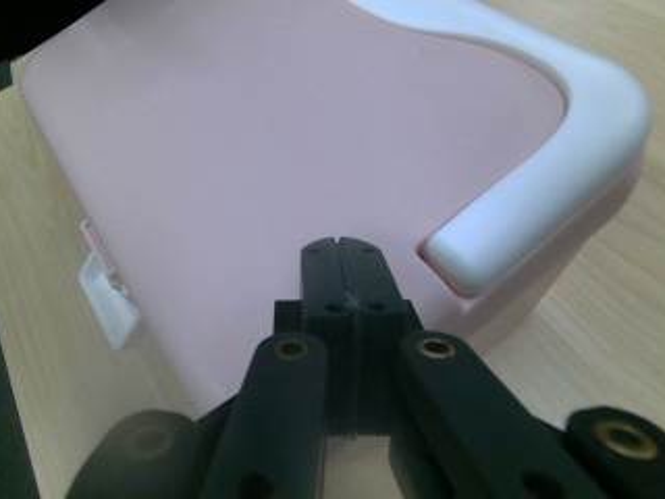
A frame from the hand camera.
Is there a pink lid in view? (yes/no) -> yes
